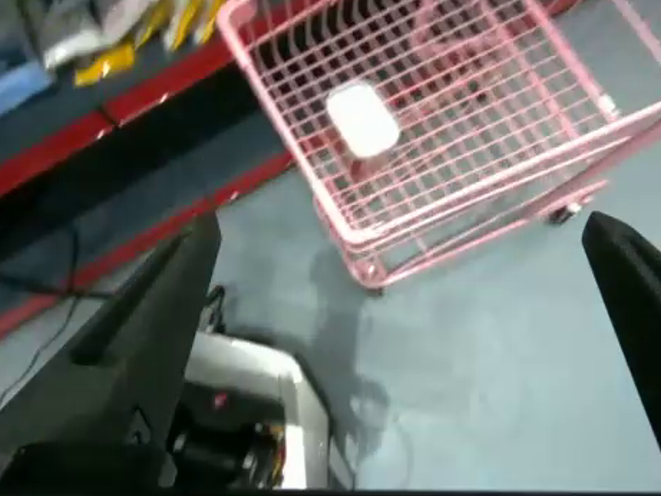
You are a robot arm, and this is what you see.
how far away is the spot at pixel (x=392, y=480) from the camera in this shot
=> ~109.7cm
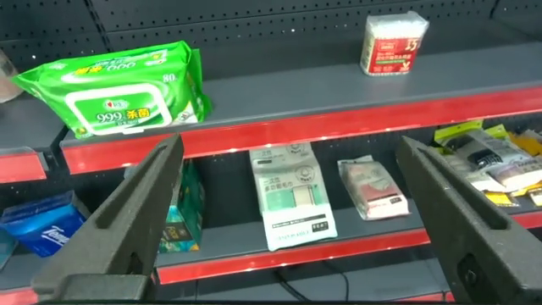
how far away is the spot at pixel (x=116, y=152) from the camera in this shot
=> ~40.7cm
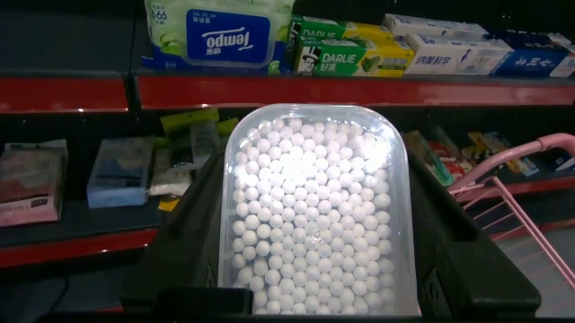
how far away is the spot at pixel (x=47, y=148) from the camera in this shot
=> ~70.1cm
